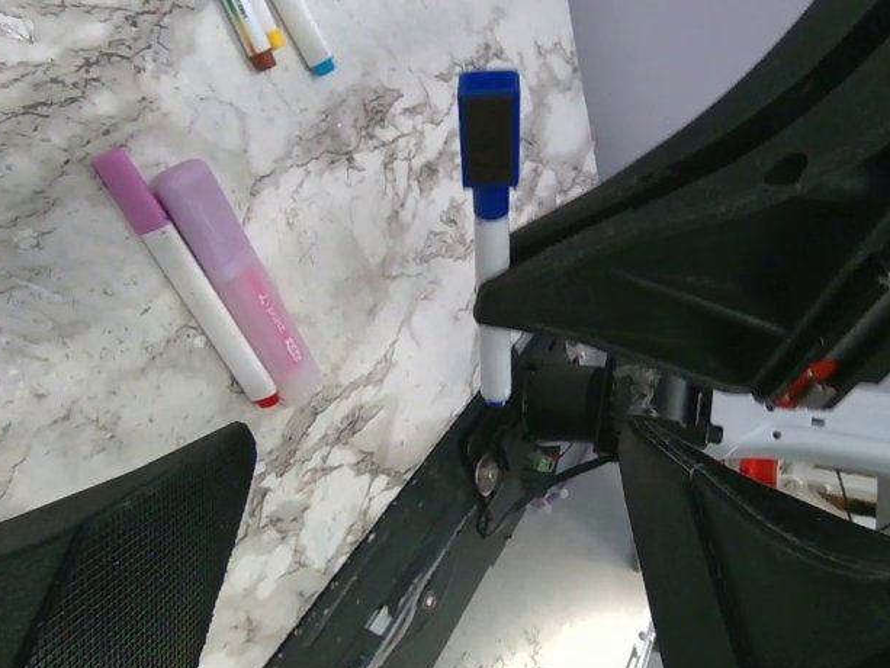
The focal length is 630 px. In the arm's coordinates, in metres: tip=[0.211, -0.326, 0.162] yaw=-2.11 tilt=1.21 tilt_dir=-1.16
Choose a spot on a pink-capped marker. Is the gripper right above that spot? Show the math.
Pink-capped marker: pixel (124, 182)
Going straight down, the gripper lands at: (93, 404)
Error right in the picture ~ 0.006 m
Error up in the picture ~ 0.082 m
Picture right, in the arm's axes = (cos(yaw), sin(yaw)) = (cos(-2.11), sin(-2.11)) = (-0.513, -0.858)
Picture up, in the arm's axes = (-sin(yaw), cos(yaw)) = (0.858, -0.513)
Move = error right * picture right + error up * picture up = 0.006 * (-0.513, -0.858) + 0.082 * (0.858, -0.513) = (0.067, -0.047) m
New position = tip + move = (0.211, -0.326) + (0.067, -0.047) = (0.278, -0.373) m
Length of the move = sqrt(0.067**2 + (-0.047)**2) = 0.082 m
Lined up (within 0.02 m)? 0.082 >= 0.02, so no
